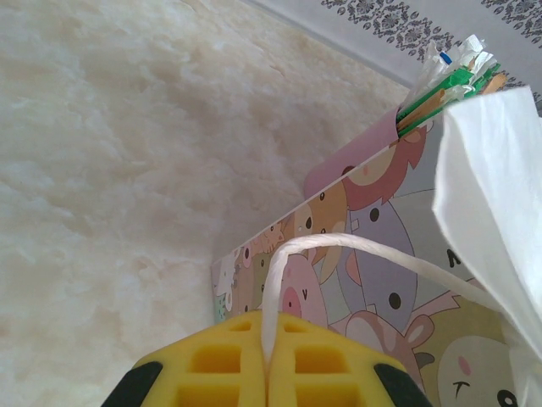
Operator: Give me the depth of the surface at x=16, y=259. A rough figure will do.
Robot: 269mm
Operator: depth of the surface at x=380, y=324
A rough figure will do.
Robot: 138mm
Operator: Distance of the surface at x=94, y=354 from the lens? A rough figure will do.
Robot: 270mm
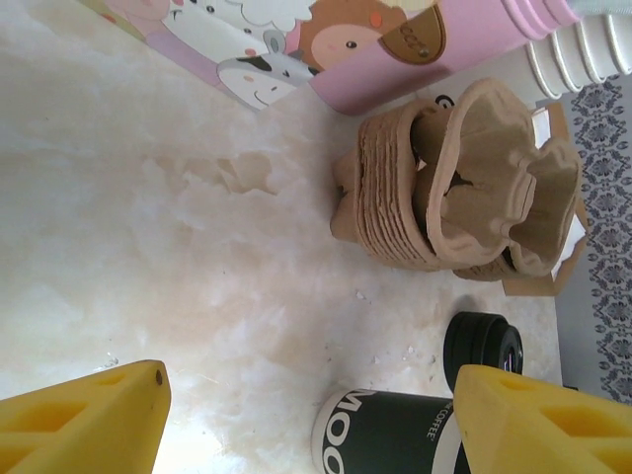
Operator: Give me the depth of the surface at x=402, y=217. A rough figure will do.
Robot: 213mm
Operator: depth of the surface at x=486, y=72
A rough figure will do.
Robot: 331mm
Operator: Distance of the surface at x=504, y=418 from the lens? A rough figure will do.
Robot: 73mm
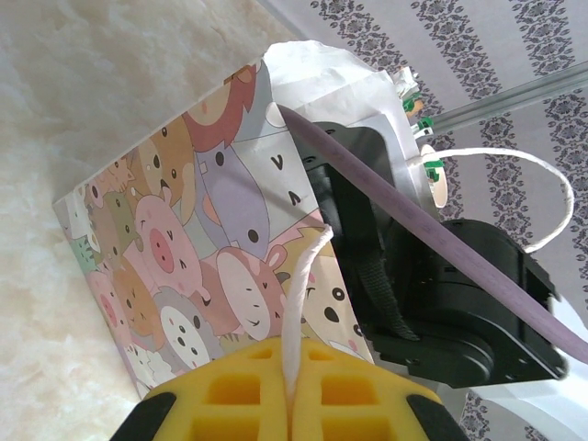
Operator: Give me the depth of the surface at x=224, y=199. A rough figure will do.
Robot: 164mm
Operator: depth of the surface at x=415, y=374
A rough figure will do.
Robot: 187mm
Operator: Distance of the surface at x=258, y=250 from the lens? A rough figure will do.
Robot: 160mm
